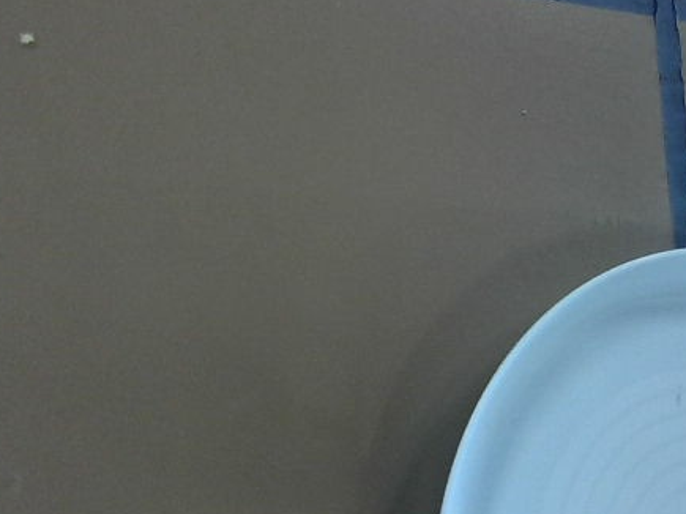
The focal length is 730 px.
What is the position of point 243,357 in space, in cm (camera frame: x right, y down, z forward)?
(-2.7, 2.7, 20.6)

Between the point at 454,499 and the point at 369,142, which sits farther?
the point at 369,142

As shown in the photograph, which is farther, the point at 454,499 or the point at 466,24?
the point at 466,24

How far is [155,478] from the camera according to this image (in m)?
0.197

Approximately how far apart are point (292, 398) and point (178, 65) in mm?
101

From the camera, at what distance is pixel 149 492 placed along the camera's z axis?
0.643 ft

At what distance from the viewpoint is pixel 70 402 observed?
197 mm

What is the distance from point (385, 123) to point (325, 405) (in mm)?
86

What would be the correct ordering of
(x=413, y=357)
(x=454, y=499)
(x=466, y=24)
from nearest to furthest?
(x=454, y=499) < (x=413, y=357) < (x=466, y=24)

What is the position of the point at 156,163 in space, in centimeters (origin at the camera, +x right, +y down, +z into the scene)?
(-5.2, -2.7, 21.1)

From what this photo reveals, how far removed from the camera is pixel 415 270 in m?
0.219

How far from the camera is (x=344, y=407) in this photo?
20.8 cm

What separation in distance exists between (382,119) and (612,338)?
97 millimetres

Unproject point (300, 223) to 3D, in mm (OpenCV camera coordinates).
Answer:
(-12, -10, 215)

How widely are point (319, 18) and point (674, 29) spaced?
12.9 cm

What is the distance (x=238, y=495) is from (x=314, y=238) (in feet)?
0.238

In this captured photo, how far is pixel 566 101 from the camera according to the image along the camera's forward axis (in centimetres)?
23.8

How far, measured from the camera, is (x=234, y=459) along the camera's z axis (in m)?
0.201

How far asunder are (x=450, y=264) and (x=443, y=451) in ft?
0.179

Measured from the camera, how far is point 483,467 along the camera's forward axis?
200 millimetres

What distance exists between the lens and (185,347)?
20.4cm

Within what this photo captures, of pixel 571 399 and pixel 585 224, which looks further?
pixel 585 224

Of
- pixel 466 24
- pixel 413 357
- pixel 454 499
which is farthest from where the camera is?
pixel 466 24
